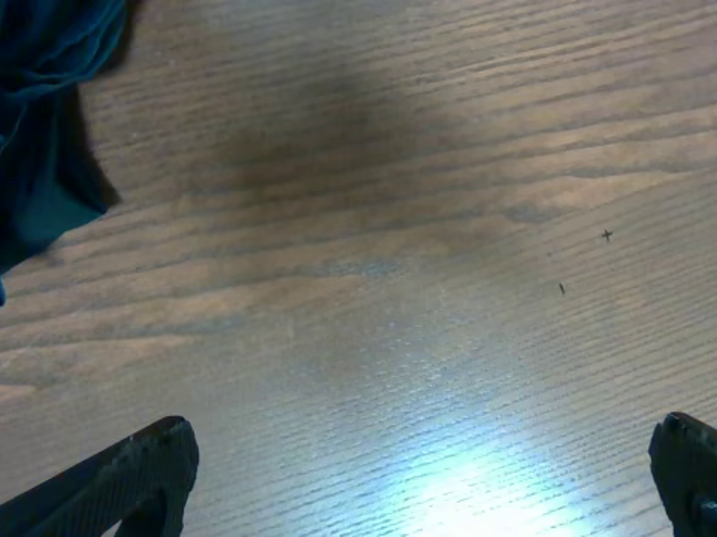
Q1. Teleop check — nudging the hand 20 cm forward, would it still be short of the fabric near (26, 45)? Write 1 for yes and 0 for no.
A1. 0

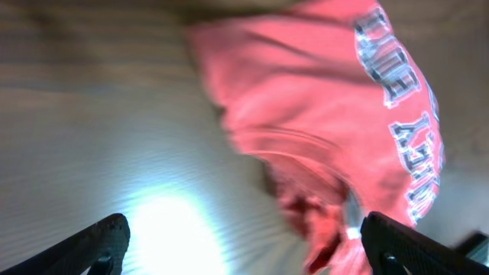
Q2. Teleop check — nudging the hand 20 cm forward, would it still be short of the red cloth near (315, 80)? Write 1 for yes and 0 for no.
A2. 0

